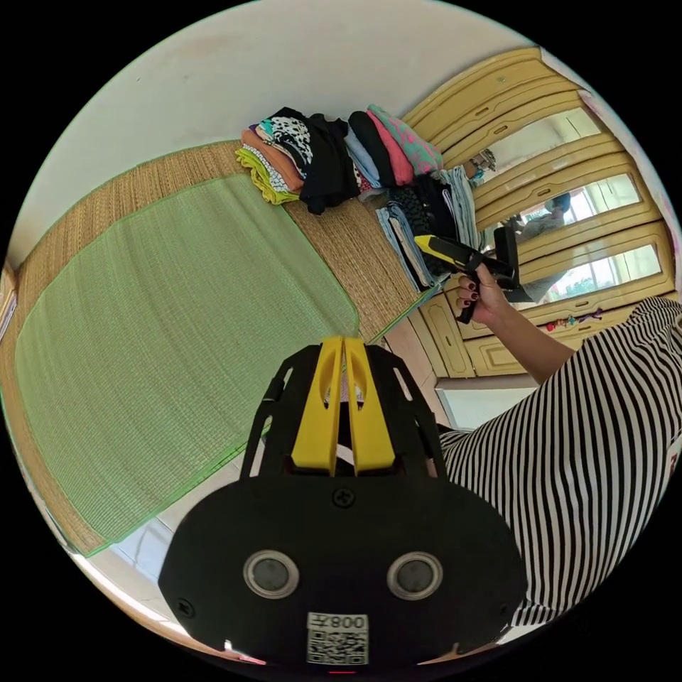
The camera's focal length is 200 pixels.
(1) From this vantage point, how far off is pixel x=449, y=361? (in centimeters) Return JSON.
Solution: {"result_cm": 145.4}
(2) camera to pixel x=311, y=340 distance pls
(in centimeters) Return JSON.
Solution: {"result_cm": 49.7}
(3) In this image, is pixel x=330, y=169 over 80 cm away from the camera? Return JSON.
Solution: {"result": false}
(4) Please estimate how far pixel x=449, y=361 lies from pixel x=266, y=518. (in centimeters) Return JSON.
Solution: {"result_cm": 164.7}
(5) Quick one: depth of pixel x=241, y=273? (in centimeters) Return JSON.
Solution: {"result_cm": 42.9}
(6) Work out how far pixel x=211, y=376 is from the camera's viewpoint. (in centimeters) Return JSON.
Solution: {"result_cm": 37.1}
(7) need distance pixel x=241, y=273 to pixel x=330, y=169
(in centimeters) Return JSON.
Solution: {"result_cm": 39.3}
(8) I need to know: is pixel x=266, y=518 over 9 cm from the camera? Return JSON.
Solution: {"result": false}
